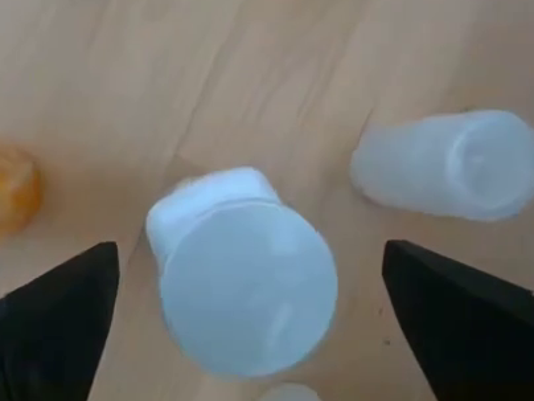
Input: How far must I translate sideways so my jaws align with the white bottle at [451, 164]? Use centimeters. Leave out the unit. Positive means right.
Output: +5.6
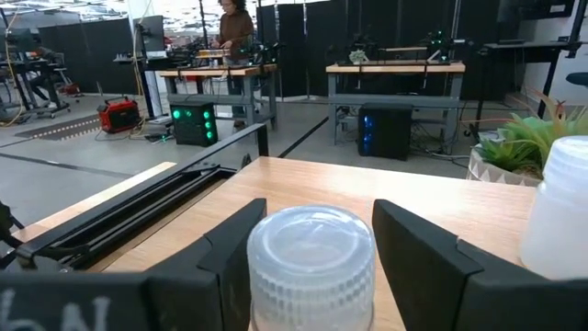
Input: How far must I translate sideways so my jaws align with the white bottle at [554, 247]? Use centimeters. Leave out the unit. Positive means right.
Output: +10.2
